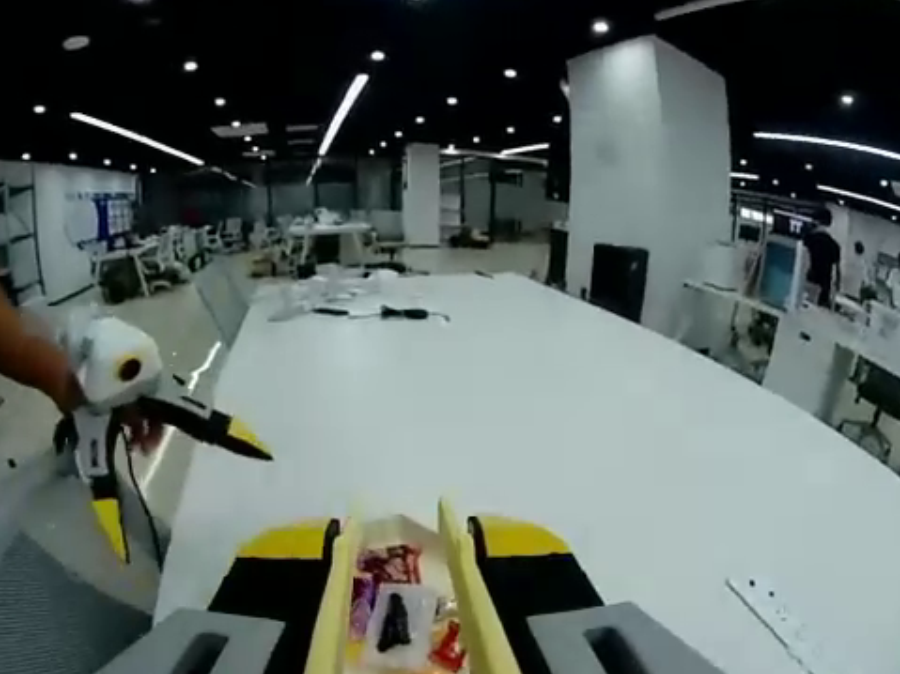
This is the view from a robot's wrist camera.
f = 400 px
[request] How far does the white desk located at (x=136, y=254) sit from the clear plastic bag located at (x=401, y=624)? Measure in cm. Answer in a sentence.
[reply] From the clear plastic bag located at (x=401, y=624) to the white desk located at (x=136, y=254) it is 595.8 centimeters.
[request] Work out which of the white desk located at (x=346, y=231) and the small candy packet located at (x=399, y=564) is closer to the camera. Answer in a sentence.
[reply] Of the white desk located at (x=346, y=231) and the small candy packet located at (x=399, y=564), the shallower in depth is the small candy packet.
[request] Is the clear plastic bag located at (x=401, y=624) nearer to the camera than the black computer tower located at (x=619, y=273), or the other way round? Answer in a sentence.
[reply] When the black computer tower located at (x=619, y=273) and the clear plastic bag located at (x=401, y=624) are compared by distance to the camera, the closer is the clear plastic bag.
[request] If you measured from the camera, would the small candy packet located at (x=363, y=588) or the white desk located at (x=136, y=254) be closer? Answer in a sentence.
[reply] Between the small candy packet located at (x=363, y=588) and the white desk located at (x=136, y=254), the lens is nearest to the small candy packet.
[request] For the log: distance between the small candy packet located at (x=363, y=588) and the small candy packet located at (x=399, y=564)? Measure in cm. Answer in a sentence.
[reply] The direct distance between the small candy packet located at (x=363, y=588) and the small candy packet located at (x=399, y=564) works out to 4.2 centimeters.
